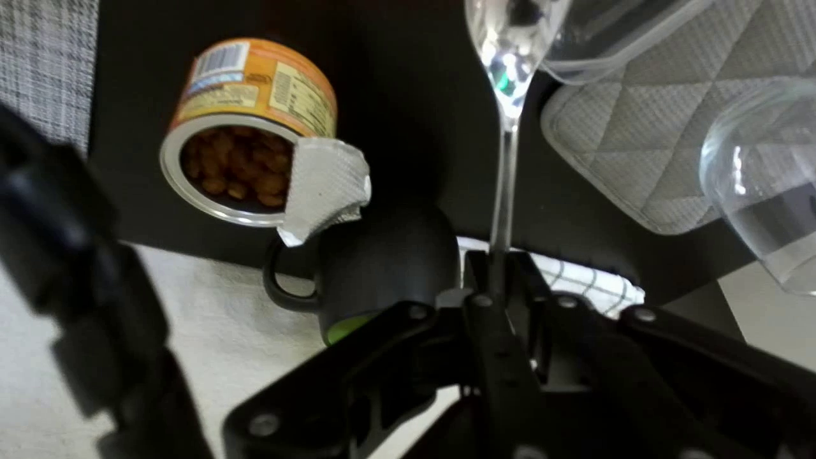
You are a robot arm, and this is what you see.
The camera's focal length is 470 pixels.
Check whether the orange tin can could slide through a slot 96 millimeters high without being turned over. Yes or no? Yes.
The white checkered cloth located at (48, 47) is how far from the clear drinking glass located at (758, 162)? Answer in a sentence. Going straight from the clear drinking glass located at (758, 162) to the white checkered cloth located at (48, 47) covers 430 millimeters.
